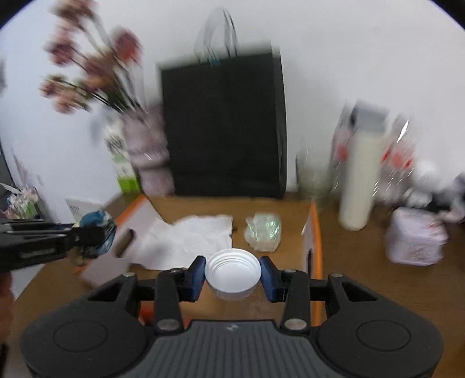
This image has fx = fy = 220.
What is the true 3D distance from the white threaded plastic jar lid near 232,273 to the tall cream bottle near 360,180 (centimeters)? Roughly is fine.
Roughly 31 cm.
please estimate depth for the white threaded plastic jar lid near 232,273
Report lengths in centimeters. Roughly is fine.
Roughly 12 cm.
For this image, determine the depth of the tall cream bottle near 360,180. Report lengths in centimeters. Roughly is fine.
Roughly 32 cm.
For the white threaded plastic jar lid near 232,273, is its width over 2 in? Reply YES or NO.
NO.
